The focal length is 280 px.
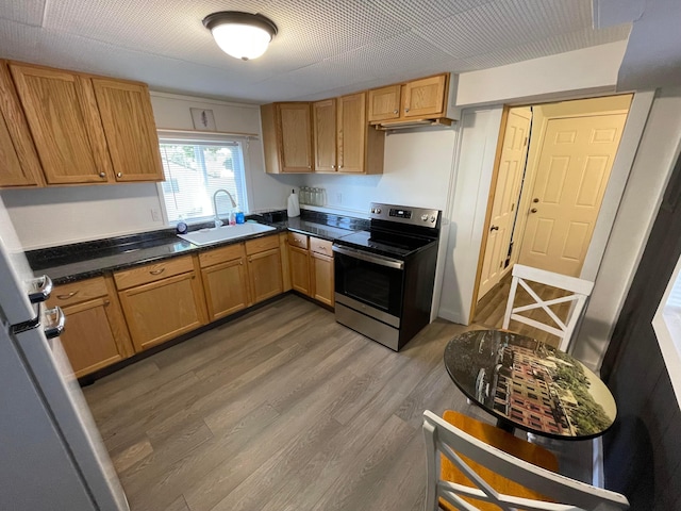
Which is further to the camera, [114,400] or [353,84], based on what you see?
[353,84]

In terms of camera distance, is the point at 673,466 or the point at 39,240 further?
the point at 39,240

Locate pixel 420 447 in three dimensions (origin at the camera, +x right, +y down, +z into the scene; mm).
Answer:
(464, 1110, 1599)

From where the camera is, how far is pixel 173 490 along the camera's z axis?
1414 millimetres

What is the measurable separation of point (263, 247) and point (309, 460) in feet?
6.48

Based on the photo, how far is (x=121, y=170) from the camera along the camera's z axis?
2.14m

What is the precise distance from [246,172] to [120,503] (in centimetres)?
291

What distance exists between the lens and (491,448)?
2.26 ft

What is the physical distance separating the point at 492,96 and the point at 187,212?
294 centimetres

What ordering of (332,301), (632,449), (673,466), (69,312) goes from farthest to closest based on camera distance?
1. (332,301)
2. (69,312)
3. (632,449)
4. (673,466)

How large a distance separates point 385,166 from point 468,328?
5.98ft

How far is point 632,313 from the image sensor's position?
5.16 feet

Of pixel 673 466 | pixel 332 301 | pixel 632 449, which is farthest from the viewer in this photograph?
pixel 332 301

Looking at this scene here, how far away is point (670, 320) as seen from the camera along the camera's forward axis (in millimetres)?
1053

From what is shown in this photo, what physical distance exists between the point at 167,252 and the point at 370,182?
2.06 m

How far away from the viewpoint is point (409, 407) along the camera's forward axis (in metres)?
1.88

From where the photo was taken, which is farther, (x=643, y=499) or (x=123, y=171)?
(x=123, y=171)

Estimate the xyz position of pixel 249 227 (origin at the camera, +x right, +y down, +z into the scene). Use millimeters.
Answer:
(-1060, -329, 3225)

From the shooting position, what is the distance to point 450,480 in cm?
104

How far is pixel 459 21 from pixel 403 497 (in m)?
2.32

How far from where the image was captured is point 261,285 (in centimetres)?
303

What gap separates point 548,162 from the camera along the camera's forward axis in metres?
3.57

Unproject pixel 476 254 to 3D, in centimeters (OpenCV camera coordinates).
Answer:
(124, 0, 253)
